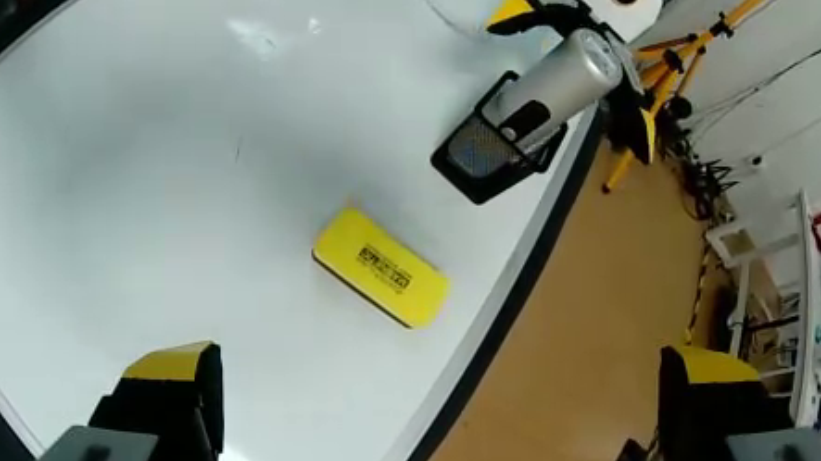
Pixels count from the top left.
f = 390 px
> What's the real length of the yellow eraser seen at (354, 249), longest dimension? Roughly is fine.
Somewhere around 11 cm.
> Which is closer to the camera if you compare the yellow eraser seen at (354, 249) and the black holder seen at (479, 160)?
The yellow eraser, I think.
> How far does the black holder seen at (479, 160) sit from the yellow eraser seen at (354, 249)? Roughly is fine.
~13 cm
